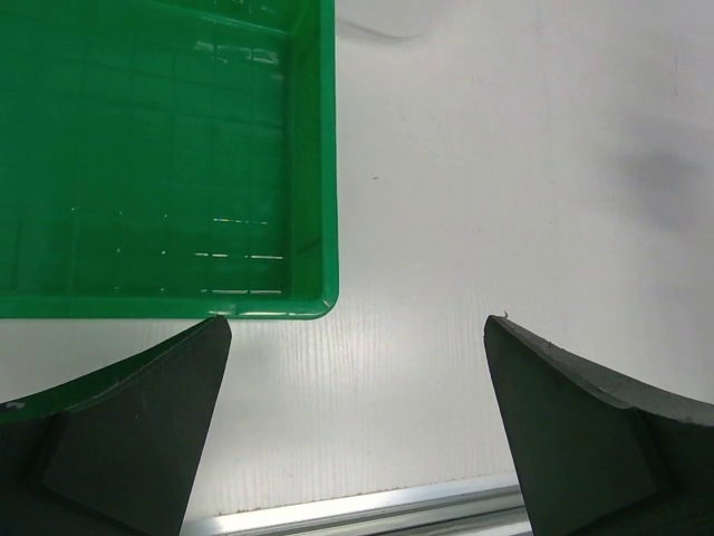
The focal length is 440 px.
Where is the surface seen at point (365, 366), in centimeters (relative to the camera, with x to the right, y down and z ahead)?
(0.4, 7.0, 33.6)

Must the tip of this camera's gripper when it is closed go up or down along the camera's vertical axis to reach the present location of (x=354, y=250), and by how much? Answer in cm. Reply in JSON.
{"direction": "up", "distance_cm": 3.6}

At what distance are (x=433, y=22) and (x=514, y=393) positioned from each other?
393 mm

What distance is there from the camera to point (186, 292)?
295 millimetres

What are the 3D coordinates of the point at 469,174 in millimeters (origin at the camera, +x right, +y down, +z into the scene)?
(99, -91, 397)

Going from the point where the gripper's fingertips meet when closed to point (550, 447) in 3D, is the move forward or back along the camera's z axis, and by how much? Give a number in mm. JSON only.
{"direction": "back", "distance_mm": 50}

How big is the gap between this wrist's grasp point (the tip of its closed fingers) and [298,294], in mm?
161

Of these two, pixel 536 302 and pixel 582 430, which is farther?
pixel 536 302

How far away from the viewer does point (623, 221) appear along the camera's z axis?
463 millimetres

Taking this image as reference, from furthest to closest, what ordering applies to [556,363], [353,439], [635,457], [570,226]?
1. [570,226]
2. [353,439]
3. [556,363]
4. [635,457]

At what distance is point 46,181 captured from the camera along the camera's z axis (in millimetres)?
273

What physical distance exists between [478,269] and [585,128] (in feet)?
0.710

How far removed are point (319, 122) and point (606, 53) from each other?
1.314ft

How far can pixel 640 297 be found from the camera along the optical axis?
45.6 cm

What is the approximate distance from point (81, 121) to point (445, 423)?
343 mm

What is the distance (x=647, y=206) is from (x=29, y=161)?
567mm

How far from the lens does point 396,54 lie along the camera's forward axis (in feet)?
1.268

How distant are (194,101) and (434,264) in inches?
8.80

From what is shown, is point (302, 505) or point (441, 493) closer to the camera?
point (302, 505)

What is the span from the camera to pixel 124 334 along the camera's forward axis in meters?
0.280

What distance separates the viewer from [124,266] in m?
0.283

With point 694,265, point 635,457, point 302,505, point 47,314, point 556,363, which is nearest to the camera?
point 635,457

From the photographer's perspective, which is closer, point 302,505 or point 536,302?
point 302,505

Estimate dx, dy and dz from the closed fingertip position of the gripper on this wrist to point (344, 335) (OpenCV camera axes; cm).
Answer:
(-1.0, 2.9, 18.4)

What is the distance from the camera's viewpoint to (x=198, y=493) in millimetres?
283

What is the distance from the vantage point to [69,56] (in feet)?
0.946

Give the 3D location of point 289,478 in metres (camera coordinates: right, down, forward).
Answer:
(-0.049, 0.142, 0.305)
